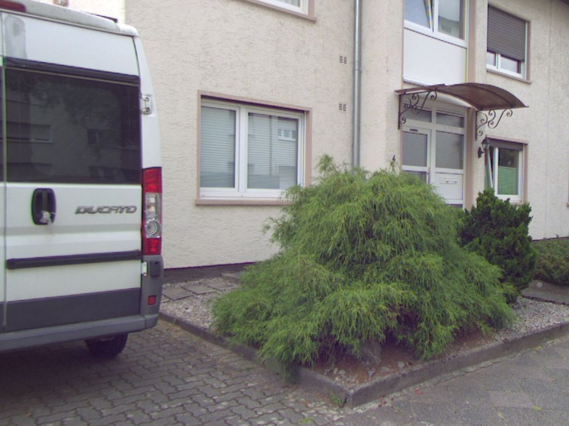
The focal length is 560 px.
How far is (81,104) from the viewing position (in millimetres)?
3700

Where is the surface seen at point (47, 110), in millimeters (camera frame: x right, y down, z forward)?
(-1459, -615, 3592)

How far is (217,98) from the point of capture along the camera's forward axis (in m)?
7.77

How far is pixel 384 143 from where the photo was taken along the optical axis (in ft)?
28.5

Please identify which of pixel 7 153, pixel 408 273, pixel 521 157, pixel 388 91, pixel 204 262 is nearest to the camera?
pixel 7 153

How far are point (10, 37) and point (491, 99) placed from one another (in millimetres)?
8298

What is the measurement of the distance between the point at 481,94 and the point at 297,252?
271 inches

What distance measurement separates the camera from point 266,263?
5140 mm

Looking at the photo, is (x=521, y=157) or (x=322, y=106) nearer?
(x=322, y=106)

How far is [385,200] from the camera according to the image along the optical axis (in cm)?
458

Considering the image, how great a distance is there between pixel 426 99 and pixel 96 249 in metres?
7.00

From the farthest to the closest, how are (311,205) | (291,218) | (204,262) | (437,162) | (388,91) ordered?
(437,162) → (388,91) → (204,262) → (291,218) → (311,205)

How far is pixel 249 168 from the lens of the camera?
811cm

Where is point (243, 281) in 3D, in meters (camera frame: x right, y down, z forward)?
(-0.37, 0.61, 5.23)

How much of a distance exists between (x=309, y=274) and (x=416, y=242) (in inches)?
39.8

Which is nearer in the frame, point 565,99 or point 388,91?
point 388,91

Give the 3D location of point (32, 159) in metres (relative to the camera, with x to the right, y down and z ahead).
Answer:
(-1.54, -0.32, 3.57)

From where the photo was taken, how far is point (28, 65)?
11.7 ft

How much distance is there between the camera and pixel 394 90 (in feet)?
28.5

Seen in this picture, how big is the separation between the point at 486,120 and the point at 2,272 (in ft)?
28.9

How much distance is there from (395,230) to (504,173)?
8914 millimetres

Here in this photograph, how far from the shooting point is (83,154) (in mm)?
3721

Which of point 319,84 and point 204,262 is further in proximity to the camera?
point 319,84
